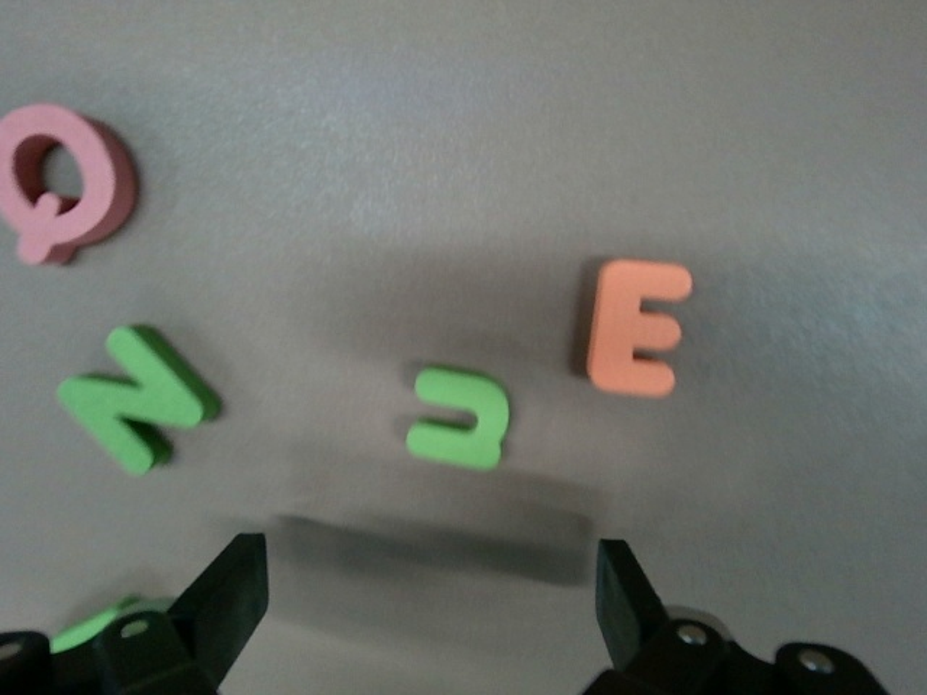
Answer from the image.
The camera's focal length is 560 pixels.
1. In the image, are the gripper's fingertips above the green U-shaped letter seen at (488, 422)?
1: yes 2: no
2
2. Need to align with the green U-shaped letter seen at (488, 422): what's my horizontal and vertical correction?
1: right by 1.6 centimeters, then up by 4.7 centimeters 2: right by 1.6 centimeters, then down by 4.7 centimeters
1
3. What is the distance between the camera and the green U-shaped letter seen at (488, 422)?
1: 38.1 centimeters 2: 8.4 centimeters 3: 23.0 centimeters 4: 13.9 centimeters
4
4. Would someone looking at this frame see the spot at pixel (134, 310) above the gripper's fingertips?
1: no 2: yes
2
